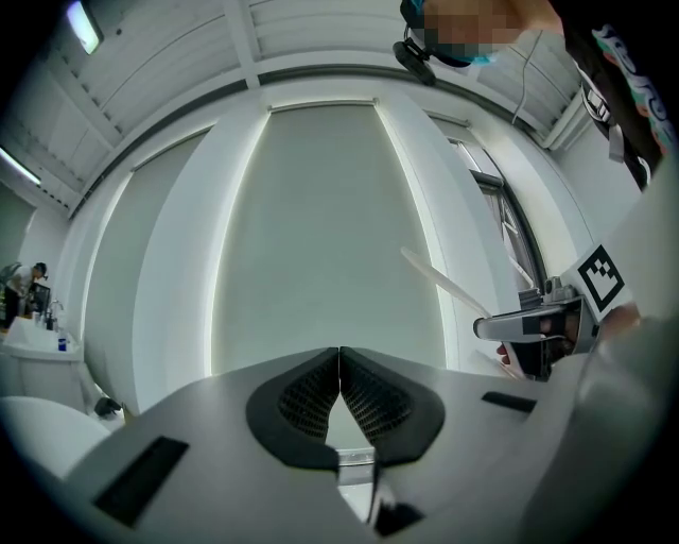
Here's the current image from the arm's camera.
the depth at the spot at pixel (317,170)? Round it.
65cm from the camera.
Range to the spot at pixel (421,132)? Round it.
Maybe 49cm.
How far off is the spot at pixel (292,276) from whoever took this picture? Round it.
The depth is 51cm.
